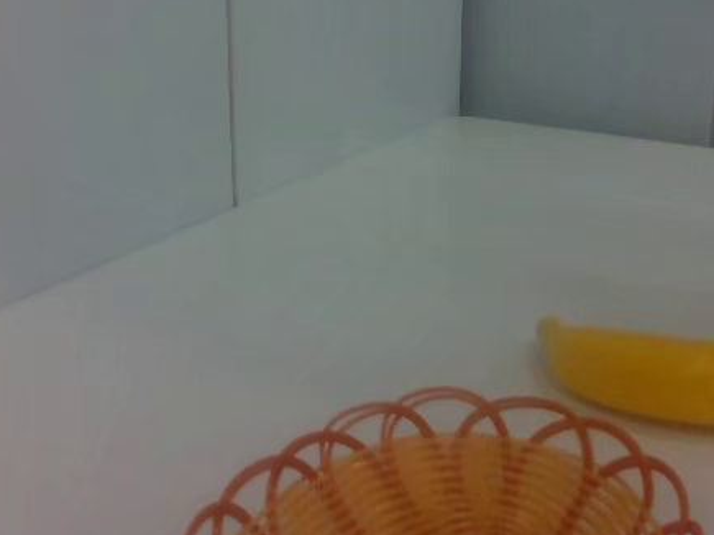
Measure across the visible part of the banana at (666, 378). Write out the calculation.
Actual span: about 4.1 cm
Endpoints: (662, 421), (671, 337)
Span in the image = sqrt((671 - 662)^2 + (421 - 337)^2) = 84 px
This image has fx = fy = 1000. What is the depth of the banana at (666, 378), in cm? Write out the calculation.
Distance = focal length * actual span / span in the image = 1000 * 4.1 / 84 = 48.8 cm
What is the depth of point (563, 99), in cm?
105.1
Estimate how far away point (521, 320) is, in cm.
59.5
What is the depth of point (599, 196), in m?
0.818
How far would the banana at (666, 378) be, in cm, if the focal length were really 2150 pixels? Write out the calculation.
Distance = focal length * actual span / span in the image = 2150 * 4.1 / 84 = 104.9 cm
